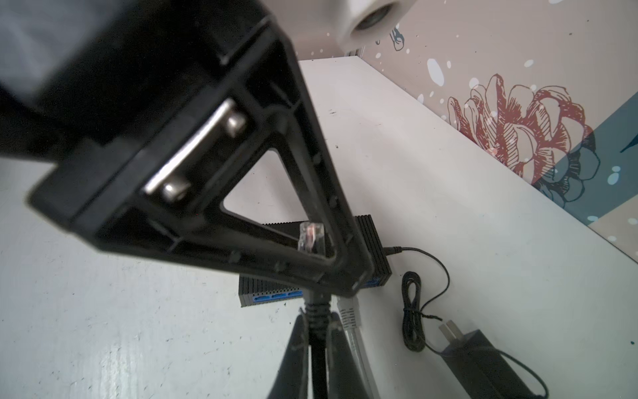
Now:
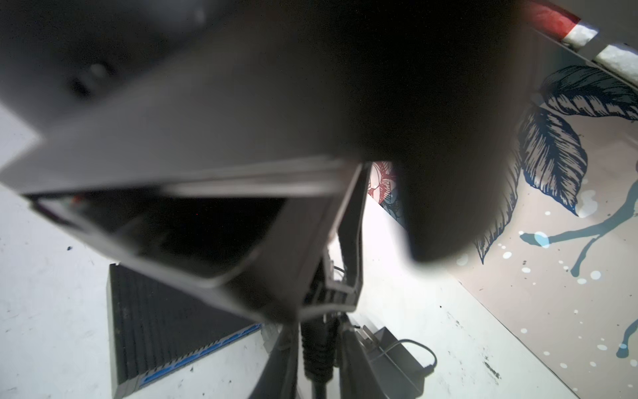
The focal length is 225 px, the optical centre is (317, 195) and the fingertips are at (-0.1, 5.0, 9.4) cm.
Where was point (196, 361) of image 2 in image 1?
[287, 300]
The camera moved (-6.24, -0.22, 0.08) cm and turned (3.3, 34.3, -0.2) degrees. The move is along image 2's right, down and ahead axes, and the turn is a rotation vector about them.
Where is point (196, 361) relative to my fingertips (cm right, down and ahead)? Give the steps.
Same point in image 1: (287, 300)
Lens distortion: small
With the camera's turn undone = (287, 300) rotated by (-3.3, -34.3, 0.2) degrees = (110, 356)
Parallax in x = 110 − 196 = -86 px
Pixels from centre = 110 − 317 = -207 px
Depth = (focal length × move right − pixels from centre × move ahead) ÷ parallax = (225 × (-6.24) − (-207) × 0.08) ÷ (-86) = (-1404 − (-16.56)) ÷ (-86) = -1387.44 ÷ (-86) = 16.1 cm
Right of the camera ≈ -8.8 cm
Down from the camera ≈ 11.2 cm
From the fingertips = (right, down, depth) − fingertips = (-8.8, 11.2, 16.1) − (-0.1, 5.0, 9.4) = (-8.7, 6.2, 6.7) cm
Between the fingers? no
